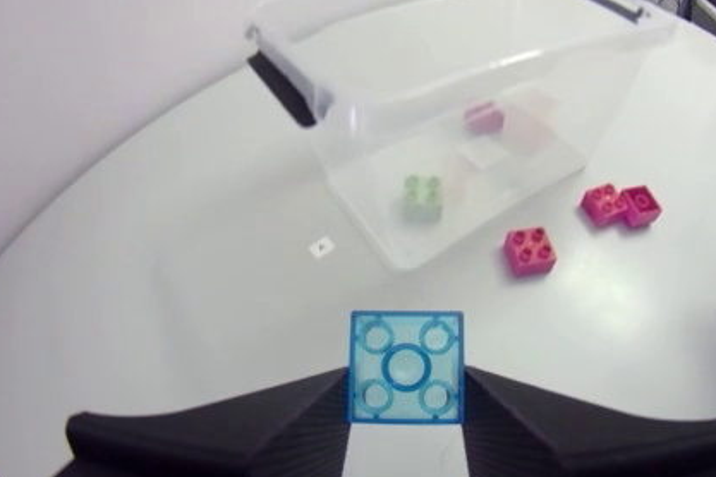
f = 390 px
Prompt: I'm curious how wide the translucent blue duplo brick is.
A) 0.047 m
B) 0.021 m
C) 0.031 m
Response: C) 0.031 m

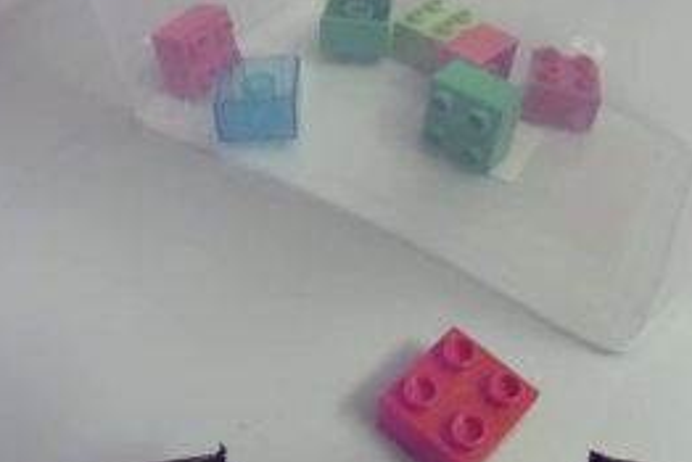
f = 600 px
Prompt: I'm curious how wide the red brick is.
A) 0.008 m
B) 0.019 m
C) 0.031 m
D) 0.012 m
Response: C) 0.031 m

